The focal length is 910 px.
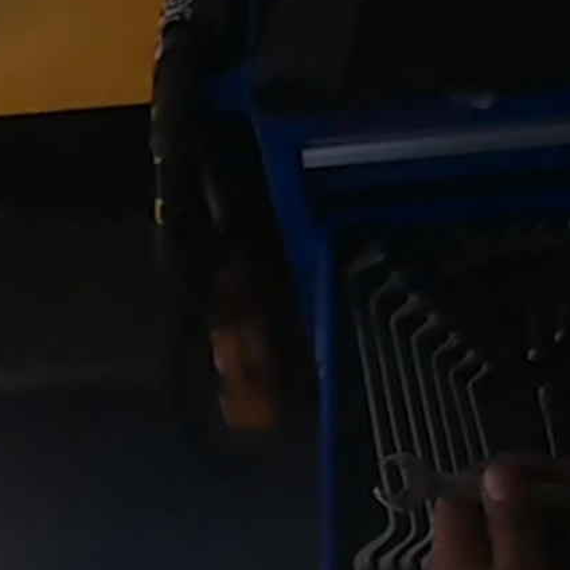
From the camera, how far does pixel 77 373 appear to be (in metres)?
1.637

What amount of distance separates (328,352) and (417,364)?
0.076m

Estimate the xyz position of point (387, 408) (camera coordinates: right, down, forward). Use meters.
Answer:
(0.086, 0.101, 0.747)

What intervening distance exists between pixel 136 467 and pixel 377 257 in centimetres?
97.5

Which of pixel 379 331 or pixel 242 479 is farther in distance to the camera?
pixel 242 479

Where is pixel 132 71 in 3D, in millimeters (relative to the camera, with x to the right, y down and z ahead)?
(-208, -296, 1300)

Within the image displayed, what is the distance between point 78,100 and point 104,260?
13.58 inches

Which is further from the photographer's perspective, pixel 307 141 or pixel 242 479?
pixel 242 479

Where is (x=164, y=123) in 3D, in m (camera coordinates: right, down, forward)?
(-0.118, -0.163, 0.939)

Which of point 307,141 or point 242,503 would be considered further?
point 242,503

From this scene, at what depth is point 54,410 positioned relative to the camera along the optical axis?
1648 mm

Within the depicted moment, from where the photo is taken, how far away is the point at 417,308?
0.799 meters

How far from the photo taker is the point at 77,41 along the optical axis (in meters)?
1.310

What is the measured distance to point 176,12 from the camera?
90.0cm

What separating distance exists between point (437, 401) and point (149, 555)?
1.067m

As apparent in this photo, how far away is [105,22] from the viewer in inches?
50.30

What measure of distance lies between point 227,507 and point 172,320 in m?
0.356

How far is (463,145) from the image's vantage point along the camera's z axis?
79.5 cm

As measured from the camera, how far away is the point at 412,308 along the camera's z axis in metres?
0.801

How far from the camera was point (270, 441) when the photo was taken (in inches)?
64.13

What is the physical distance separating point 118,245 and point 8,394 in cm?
32.2
